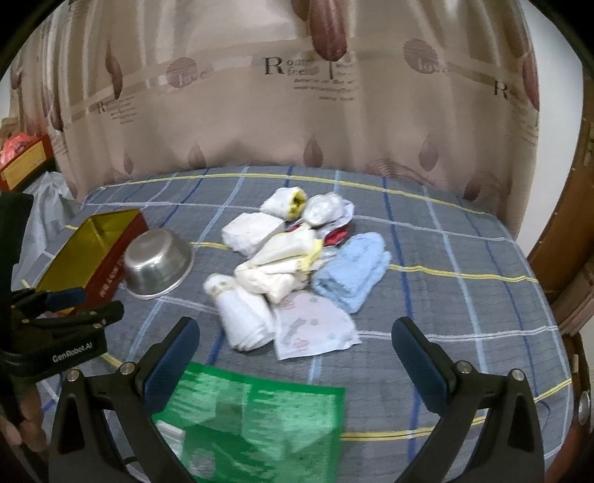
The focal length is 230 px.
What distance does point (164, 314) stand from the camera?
0.242m

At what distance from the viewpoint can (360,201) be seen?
0.420m

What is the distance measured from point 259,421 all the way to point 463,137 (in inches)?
23.54

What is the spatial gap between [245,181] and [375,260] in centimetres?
33.2

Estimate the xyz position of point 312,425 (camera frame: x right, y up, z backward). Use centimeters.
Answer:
(1.0, -11.0, -11.4)

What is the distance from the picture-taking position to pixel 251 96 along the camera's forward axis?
39.3 cm

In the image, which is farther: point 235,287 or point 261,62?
point 261,62

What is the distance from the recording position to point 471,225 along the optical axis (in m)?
0.378

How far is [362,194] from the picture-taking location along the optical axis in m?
0.435

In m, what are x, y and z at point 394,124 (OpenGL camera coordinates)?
(0.207, 0.267, -0.395)

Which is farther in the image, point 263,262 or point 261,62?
point 261,62

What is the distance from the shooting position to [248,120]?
1.409 feet

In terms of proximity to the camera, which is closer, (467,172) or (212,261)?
(212,261)

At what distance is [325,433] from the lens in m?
0.109

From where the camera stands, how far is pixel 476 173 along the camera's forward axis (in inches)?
16.16

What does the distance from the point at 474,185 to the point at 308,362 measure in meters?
0.567

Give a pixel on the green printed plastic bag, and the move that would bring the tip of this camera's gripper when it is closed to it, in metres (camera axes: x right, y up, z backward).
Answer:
(256, 427), offset (-0.026, -0.075, 0.017)

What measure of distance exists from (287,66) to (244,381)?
0.500 metres
